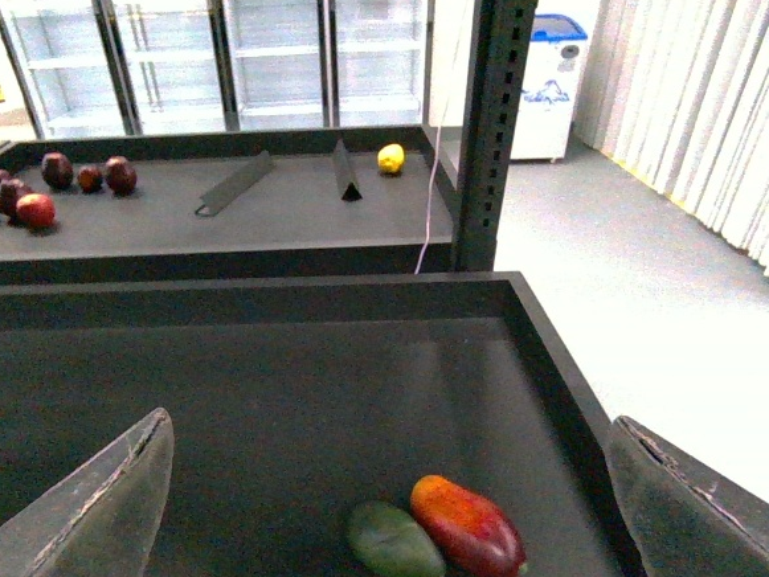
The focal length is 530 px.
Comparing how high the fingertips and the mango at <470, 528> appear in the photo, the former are higher.
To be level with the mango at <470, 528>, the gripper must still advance 24 cm.
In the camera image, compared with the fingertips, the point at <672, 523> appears lower.
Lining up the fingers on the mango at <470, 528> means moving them 10 cm to the right and 33 cm down.
